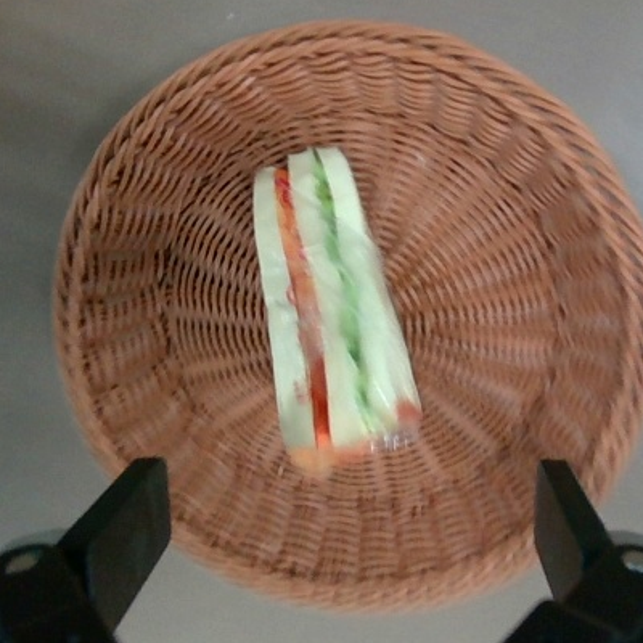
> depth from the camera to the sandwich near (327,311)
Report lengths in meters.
0.256 meters.
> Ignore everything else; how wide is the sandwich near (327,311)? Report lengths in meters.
0.052 meters.
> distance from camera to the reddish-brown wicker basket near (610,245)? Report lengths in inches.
10.9 inches.
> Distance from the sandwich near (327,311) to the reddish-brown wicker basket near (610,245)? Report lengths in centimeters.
12.8 centimeters.
